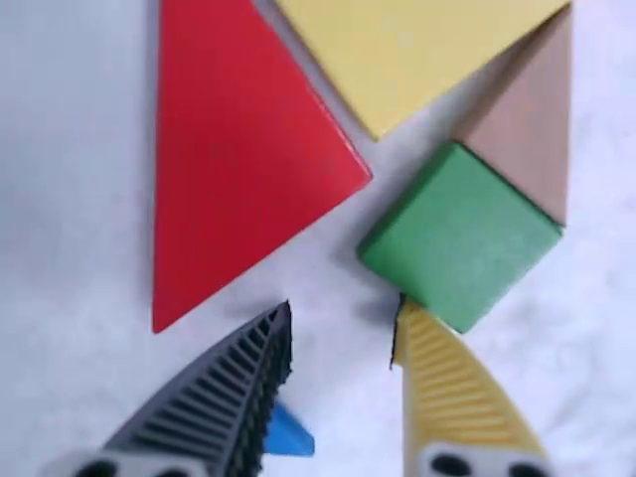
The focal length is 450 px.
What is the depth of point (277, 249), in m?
0.118
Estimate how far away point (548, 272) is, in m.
0.120
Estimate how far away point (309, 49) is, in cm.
10.0
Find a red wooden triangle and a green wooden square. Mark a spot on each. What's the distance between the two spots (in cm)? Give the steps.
Red wooden triangle: at (233, 170), depth ≈ 10.2 cm
Green wooden square: at (461, 233), depth ≈ 10.5 cm
Offset in the image plane ≈ 5.5 cm
Depth offset = 10.5 − 10.2 = 0.3 cm
Straight-line distance = √(offset in the image plane² + depth offset²) = √(5.5² + 0.3²) = 5.5 cm
